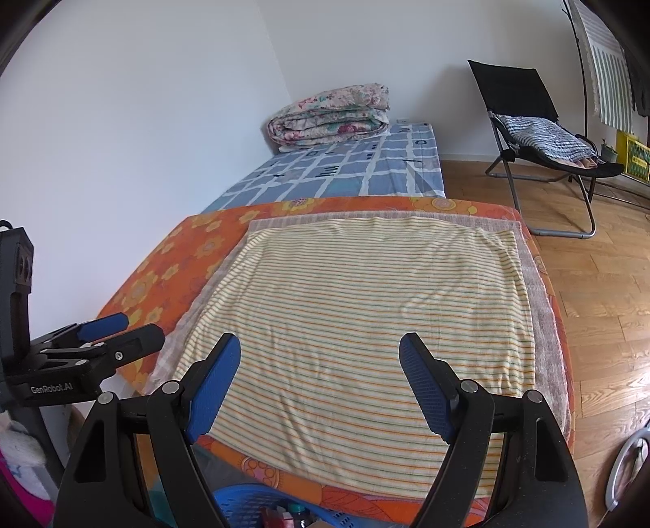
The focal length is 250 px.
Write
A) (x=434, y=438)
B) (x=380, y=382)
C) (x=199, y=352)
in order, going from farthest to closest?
(x=199, y=352)
(x=380, y=382)
(x=434, y=438)

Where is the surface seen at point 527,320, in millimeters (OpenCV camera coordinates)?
(297, 73, 261)

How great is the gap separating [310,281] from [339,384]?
0.633 ft

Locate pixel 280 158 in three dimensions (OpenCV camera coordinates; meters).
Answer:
(-0.238, -0.670, 1.390)

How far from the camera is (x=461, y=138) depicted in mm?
1370

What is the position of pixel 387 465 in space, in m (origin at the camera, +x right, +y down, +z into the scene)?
(0.072, 0.206, 0.196)

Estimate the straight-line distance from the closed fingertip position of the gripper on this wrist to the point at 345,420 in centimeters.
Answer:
18.0

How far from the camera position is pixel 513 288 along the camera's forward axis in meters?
0.302

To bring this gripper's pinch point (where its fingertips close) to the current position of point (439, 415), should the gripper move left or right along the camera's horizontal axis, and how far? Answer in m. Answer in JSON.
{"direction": "right", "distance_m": 0.039}

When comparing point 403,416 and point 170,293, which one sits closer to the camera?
point 403,416

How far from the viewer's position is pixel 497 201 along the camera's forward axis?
1.018m

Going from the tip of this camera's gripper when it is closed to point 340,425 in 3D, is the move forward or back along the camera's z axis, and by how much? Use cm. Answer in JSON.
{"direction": "forward", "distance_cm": 11.3}

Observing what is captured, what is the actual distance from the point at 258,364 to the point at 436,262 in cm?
32.2

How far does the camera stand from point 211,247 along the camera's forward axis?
0.659 meters

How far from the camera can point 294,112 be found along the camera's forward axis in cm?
122.9

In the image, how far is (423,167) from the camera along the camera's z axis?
76.0cm

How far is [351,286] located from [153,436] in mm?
362

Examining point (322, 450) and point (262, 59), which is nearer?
point (322, 450)

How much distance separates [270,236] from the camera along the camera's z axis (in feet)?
1.881

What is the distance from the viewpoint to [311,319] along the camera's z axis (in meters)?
0.367

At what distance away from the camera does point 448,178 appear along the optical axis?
51.72 inches

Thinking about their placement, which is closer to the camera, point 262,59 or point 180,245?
point 180,245

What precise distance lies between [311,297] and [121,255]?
78.4 centimetres

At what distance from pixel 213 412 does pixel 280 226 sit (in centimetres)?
54.8

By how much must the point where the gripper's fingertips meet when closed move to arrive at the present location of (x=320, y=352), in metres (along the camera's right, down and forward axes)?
(0.000, 0.074, 0.192)

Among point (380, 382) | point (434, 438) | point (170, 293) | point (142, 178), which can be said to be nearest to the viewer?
point (434, 438)

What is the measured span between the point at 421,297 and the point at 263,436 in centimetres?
28.7
